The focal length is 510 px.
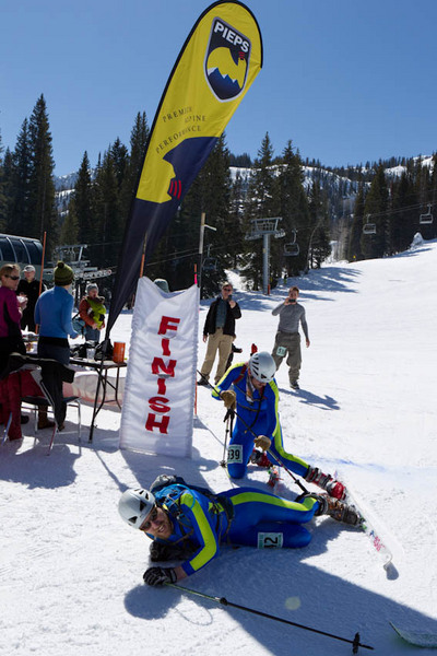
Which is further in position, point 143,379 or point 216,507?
point 143,379

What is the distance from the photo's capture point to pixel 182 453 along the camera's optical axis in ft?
17.2

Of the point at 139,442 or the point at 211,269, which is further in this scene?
the point at 211,269

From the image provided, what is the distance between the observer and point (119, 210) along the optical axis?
46.9 metres

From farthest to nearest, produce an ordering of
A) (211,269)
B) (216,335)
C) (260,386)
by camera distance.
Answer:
1. (211,269)
2. (216,335)
3. (260,386)

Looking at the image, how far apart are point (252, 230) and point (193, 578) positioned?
36.5 metres

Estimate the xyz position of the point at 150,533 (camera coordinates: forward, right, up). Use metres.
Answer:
(2.95, -0.40, -1.20)

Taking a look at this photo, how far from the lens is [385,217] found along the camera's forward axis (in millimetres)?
72250

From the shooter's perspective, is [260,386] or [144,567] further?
[260,386]

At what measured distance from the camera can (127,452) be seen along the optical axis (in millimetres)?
5219

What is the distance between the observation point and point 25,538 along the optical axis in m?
3.33

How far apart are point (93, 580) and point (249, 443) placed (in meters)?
2.20

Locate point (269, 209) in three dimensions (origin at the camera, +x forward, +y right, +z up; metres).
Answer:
(39.31, 3.95, 9.22)

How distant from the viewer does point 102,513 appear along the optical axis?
12.5 feet

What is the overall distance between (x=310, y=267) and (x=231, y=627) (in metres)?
58.8

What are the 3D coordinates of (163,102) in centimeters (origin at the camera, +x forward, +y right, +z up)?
(523, -57, 233)

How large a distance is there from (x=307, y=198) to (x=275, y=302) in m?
27.5

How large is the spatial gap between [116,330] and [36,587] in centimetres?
1423

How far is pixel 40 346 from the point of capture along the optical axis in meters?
5.14

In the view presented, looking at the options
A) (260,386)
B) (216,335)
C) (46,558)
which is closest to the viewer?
(46,558)

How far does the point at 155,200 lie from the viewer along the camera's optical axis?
17.3 ft

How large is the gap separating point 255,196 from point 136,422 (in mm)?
36614

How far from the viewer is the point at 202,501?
3141 mm
